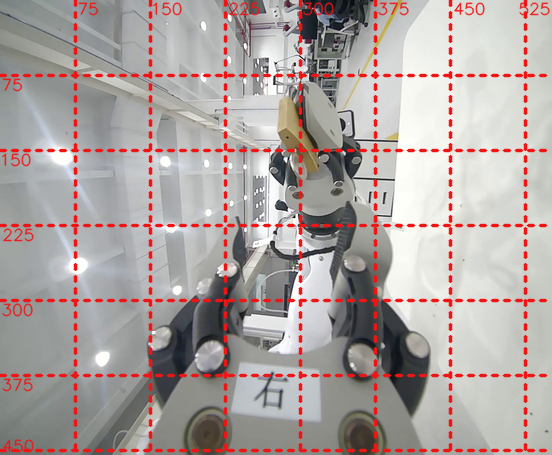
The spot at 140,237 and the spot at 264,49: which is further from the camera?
spot at 264,49
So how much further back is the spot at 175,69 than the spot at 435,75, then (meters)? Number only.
3.75
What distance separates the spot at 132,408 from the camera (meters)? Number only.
3.28
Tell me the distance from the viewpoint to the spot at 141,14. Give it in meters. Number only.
3.20
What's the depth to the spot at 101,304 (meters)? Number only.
3.00
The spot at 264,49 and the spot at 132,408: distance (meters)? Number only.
9.17
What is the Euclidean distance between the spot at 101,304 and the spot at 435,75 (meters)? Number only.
4.26
